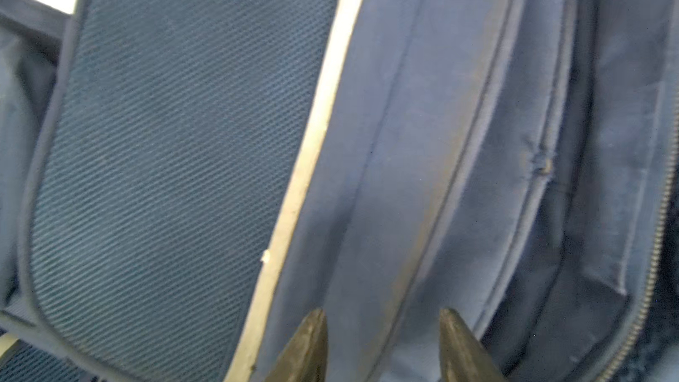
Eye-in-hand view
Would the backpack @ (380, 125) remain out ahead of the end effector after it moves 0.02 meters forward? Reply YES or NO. YES
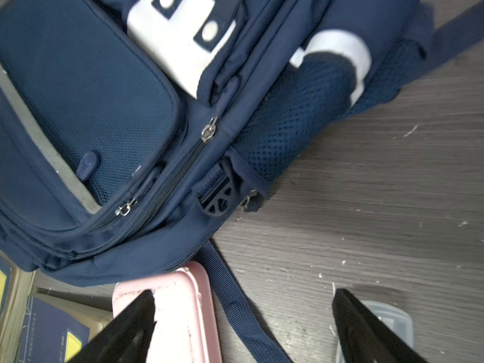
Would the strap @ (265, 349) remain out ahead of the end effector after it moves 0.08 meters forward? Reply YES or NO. NO
